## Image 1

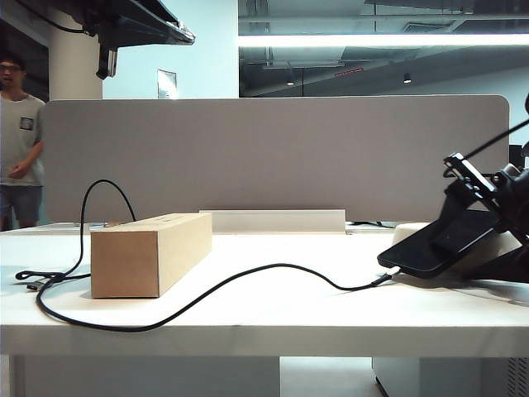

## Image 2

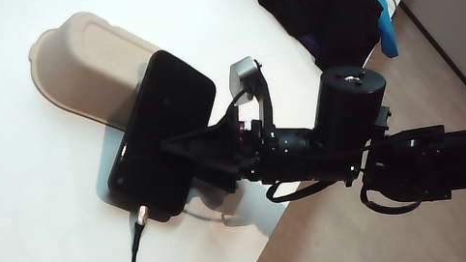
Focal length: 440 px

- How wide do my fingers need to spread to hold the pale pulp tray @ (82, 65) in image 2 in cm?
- Roughly 11.5cm.
